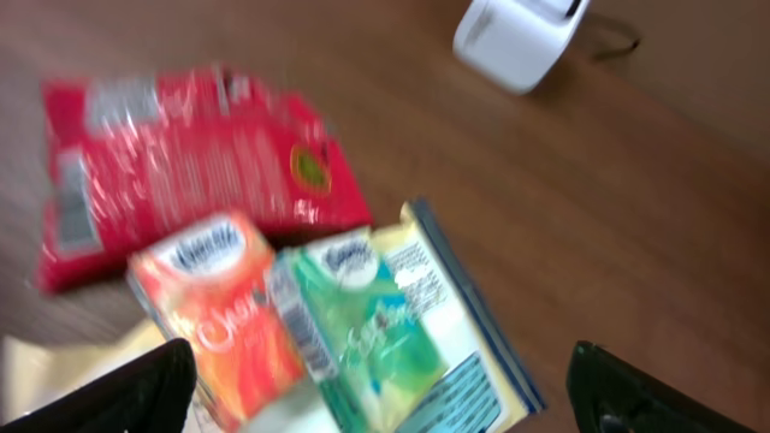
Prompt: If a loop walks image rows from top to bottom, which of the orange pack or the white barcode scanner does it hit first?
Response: the white barcode scanner

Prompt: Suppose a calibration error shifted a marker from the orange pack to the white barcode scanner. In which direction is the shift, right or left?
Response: right

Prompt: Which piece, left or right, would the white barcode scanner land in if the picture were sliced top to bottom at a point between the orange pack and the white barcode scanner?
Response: right

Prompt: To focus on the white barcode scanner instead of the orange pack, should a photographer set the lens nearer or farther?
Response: farther

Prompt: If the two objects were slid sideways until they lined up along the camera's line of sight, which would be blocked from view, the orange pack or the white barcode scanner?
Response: the white barcode scanner

